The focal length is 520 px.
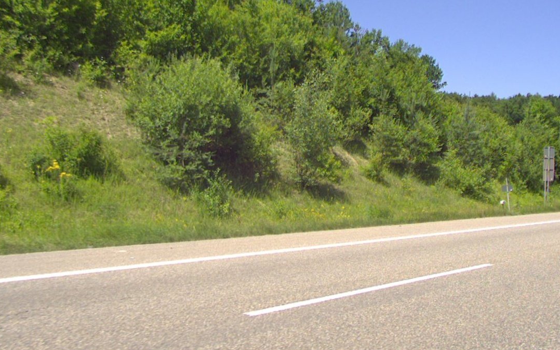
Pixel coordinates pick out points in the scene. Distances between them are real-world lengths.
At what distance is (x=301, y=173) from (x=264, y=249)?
12855 millimetres

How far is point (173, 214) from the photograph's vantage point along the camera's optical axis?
17.3 meters

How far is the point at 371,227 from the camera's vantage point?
17929mm

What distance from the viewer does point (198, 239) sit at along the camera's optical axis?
1328cm

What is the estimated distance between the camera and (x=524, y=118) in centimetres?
4389

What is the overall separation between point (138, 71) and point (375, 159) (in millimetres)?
13360

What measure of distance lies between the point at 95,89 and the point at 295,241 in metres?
14.3

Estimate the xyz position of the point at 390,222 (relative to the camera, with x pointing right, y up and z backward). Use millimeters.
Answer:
(4247, -1754, -20057)

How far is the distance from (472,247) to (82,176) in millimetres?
12357

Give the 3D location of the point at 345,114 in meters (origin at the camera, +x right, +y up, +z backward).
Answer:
(3.94, 3.50, -31.35)

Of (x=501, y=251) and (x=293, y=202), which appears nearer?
(x=501, y=251)

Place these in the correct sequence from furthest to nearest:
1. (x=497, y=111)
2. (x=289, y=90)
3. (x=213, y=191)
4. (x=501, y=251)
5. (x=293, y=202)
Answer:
(x=497, y=111) → (x=289, y=90) → (x=293, y=202) → (x=213, y=191) → (x=501, y=251)

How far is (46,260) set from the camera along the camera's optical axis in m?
9.35

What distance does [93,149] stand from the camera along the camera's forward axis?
57.0 ft

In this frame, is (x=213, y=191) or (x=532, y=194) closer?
(x=213, y=191)

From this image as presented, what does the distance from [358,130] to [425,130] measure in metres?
4.96

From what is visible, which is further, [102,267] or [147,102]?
[147,102]

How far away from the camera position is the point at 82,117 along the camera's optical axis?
20646 millimetres

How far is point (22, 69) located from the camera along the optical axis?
2188 centimetres

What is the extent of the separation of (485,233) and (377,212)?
18.5 feet

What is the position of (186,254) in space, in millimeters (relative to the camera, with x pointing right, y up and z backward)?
(-1910, -1560, -10373)

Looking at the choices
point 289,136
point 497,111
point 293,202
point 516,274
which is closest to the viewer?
point 516,274

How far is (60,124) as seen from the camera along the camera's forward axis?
19.3m
